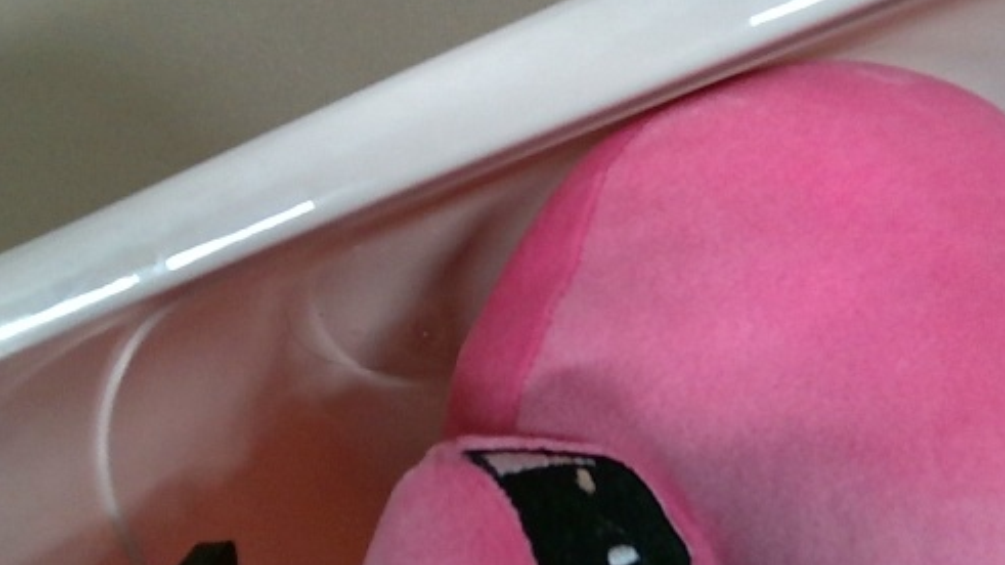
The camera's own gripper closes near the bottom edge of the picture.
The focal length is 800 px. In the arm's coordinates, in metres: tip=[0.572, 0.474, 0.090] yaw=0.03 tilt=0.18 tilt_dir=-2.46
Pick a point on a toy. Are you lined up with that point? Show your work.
Toy: pixel (819, 359)
Where the gripper would land: (525, 407)
Error right in the picture: about 0.063 m
Error up in the picture: about 0.049 m
Picture right, in the arm's axes = (cos(yaw), sin(yaw)) = (cos(0.03), sin(0.03)) = (1.000, 0.030)
Picture up, in the arm's axes = (-sin(yaw), cos(yaw)) = (-0.030, 1.000)
Move = error right * picture right + error up * picture up = 0.063 * (1.000, 0.030) + 0.049 * (-0.030, 1.000) = (0.062, 0.051) m
Target = tip + move = (0.572, 0.474) + (0.062, 0.051) = (0.634, 0.525) m
Length of the move = sqrt(0.062^2 + 0.051^2) = 0.080 m
Lined up (within 0.02 m)? 0.080 >= 0.02, so no
